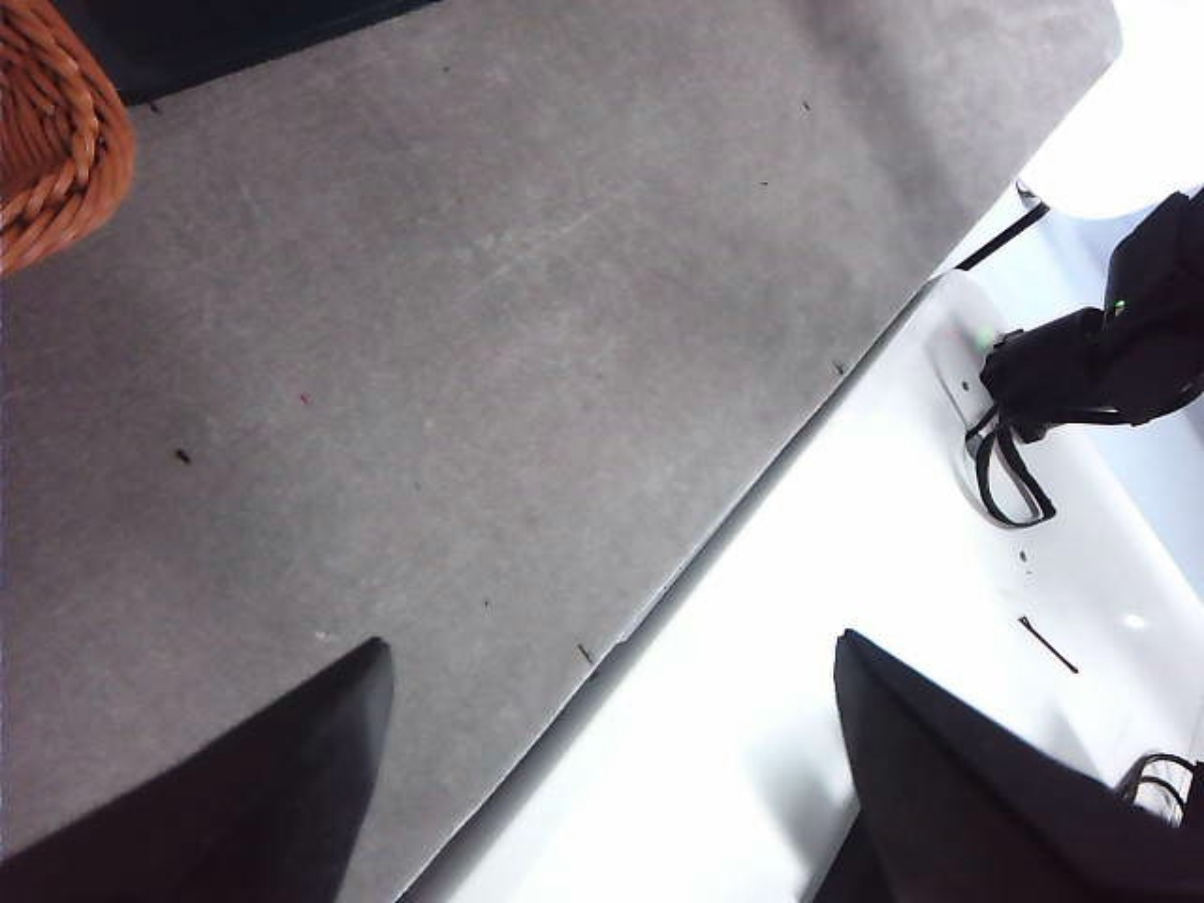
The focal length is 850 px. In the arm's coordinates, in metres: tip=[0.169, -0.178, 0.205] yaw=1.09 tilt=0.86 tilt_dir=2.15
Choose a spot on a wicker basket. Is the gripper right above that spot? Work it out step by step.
Wicker basket: at (64, 123)
Going straight down, the gripper lands at: (333, 729)
Offset right in the picture: about -0.098 m
Offset up in the picture: about 0.143 m
Picture right, in the arm's axes = (cos(yaw), sin(yaw)) = (cos(1.09), sin(1.09)) = (0.462, 0.887)
Picture up, in the arm's axes = (-sin(yaw), cos(yaw)) = (-0.887, 0.462)
Move = offset right * picture right + offset up * picture up = -0.098 * (0.462, 0.887) + 0.143 * (-0.887, 0.462) = (-0.172, -0.021) m
Target = tip + move = (0.169, -0.178) + (-0.172, -0.021) = (-0.003, -0.199) m
Distance to move = sqrt((-0.172)^2 + (-0.021)^2) = 0.173 m
Lined up (within 0.02 m)? 0.173 >= 0.02, so no
